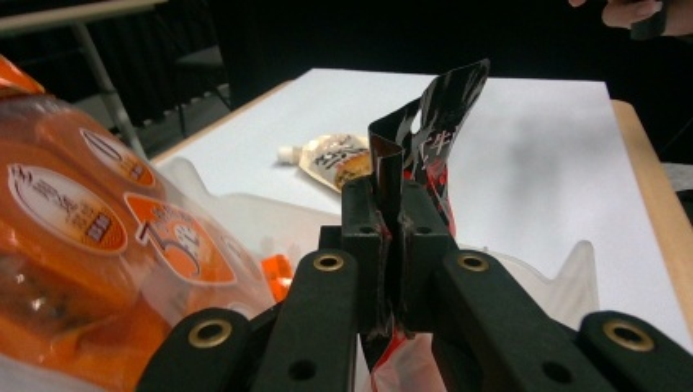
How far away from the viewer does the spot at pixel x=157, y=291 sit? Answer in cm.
11.5 cm

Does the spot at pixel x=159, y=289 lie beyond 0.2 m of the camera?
Nope

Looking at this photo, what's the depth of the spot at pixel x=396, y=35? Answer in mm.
1201 mm

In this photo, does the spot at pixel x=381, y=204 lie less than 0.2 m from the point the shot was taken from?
Yep

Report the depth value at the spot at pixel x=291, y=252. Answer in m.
0.262 m

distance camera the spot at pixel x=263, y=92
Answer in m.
1.614 m

